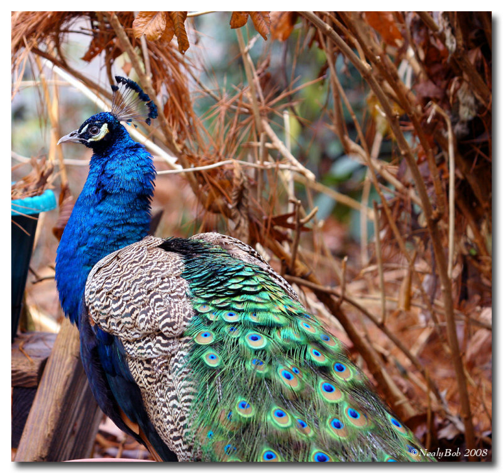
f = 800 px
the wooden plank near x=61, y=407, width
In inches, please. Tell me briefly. It's about 3.9 inches across.
